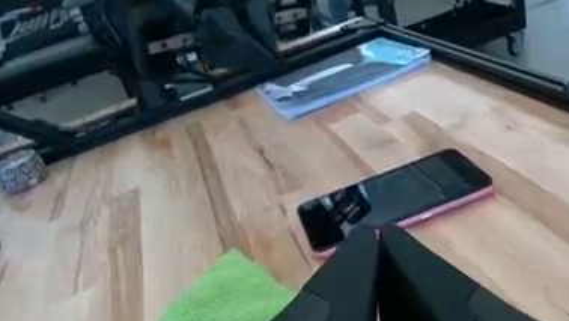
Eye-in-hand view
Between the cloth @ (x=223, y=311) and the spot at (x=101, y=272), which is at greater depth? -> The spot at (x=101, y=272).
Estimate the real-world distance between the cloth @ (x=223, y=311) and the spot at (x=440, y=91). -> Around 38.6 centimeters.
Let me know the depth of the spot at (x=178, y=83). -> Around 78.1 centimeters.
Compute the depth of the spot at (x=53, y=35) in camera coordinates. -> Around 110.1 centimeters.
